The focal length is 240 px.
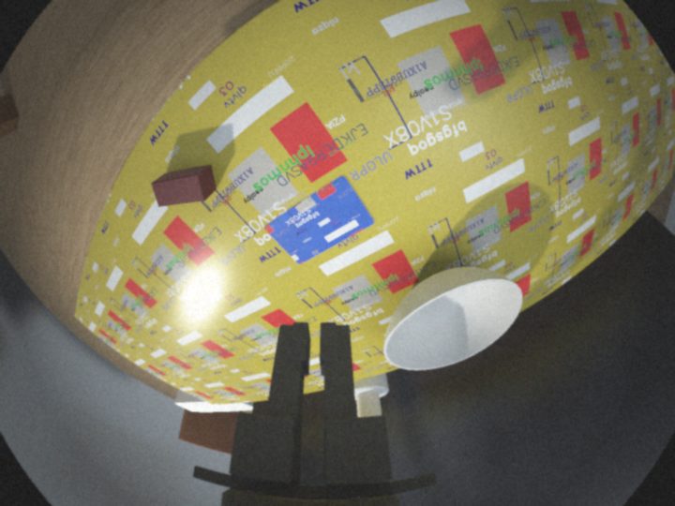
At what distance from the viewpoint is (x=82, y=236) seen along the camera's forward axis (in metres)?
0.938

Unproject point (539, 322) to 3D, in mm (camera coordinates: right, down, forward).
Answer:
(492, 170, 413)

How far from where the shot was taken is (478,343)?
0.269m

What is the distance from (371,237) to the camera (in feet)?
0.722

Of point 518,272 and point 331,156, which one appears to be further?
point 518,272

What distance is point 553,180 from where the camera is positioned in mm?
179

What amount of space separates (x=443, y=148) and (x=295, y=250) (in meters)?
0.162

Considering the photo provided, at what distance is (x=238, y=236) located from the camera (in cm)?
21.3

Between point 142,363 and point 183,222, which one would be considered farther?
point 142,363

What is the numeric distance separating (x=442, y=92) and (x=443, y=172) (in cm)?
6.9

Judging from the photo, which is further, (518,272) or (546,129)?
(518,272)

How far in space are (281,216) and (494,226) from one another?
21.8cm

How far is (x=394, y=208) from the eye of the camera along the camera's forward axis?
20.2 cm

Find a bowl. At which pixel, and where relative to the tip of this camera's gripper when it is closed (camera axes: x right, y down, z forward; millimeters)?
[451,318], offset (171, 46, 167)

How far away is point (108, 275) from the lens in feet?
0.777

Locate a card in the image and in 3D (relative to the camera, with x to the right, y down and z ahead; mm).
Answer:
[320,221], at (-15, -28, 206)

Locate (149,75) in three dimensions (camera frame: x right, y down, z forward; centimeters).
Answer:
(-74.6, -70.6, 53.6)

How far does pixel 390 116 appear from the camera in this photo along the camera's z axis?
0.505 ft

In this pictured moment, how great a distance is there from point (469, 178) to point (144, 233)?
336mm

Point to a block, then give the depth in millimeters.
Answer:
(185,186), 151 millimeters
